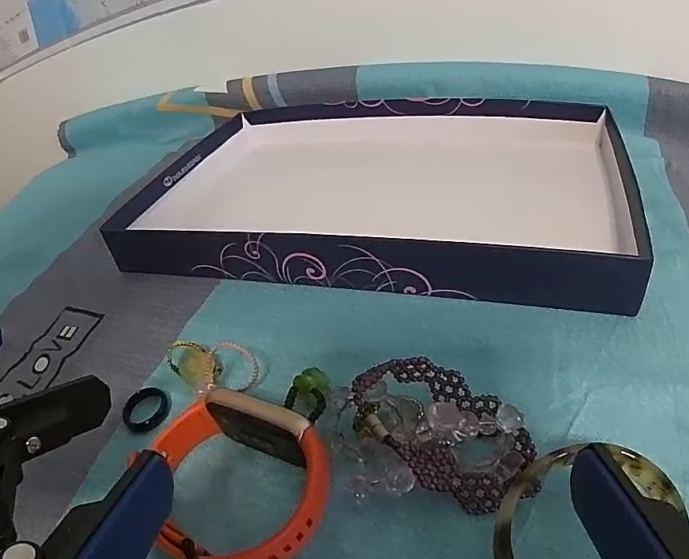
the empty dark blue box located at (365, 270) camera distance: 0.221 m
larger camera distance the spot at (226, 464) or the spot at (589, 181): the spot at (589, 181)
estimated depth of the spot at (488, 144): 0.331 m
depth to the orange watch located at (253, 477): 0.160 m
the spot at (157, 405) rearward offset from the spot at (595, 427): 0.048 m
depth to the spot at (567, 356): 0.177 m
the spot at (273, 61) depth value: 0.454 m
